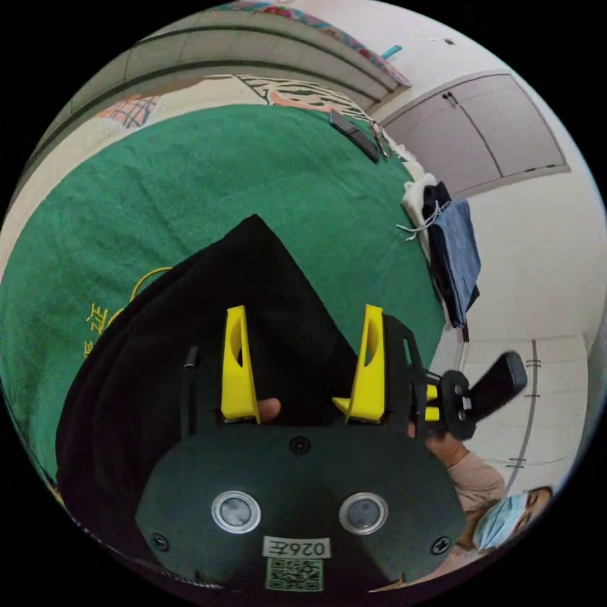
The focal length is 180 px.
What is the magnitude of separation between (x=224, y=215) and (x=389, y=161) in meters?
0.518

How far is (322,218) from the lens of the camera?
21.7 cm

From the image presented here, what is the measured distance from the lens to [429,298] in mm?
393

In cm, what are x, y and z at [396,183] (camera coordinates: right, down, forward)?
(24.1, -33.5, 36.9)

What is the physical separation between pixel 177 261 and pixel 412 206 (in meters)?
0.452

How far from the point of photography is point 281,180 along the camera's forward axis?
0.618 ft

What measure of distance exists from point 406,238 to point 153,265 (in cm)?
44.3

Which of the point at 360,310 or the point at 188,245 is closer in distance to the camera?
the point at 188,245

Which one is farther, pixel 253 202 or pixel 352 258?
pixel 352 258

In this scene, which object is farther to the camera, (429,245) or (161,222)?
(429,245)

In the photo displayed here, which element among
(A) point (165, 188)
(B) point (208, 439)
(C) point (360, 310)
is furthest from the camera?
(C) point (360, 310)

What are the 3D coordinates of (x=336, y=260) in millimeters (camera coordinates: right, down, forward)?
(38, -62, 222)

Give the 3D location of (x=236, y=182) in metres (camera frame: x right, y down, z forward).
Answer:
(-0.077, -0.138, 0.157)

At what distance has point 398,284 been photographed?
303mm

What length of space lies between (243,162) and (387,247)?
0.874 feet

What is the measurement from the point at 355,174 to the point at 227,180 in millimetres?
243

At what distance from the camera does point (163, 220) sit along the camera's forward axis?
0.119 m

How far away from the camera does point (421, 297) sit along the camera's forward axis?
14.20 inches

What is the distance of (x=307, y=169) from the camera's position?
21.3 centimetres

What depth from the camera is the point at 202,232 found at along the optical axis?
140 mm

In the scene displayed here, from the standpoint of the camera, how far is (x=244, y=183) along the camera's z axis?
0.163m

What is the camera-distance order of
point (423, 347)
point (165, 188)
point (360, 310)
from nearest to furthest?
point (165, 188) < point (360, 310) < point (423, 347)

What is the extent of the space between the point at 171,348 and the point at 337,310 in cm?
18.2
